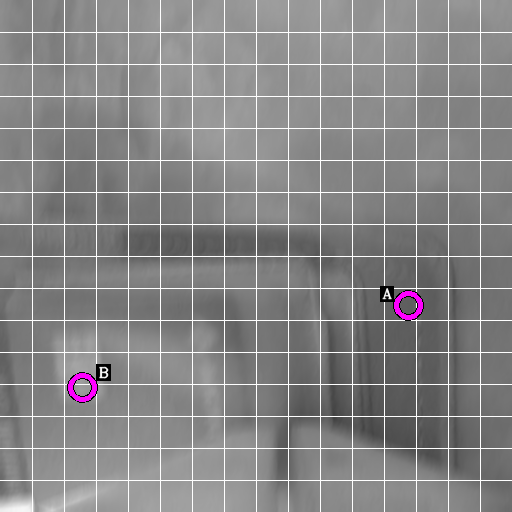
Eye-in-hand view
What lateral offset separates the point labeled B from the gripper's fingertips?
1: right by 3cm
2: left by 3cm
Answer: 2
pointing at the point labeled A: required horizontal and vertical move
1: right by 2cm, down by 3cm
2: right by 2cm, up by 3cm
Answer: 2
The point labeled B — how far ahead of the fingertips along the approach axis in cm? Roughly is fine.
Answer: 1cm
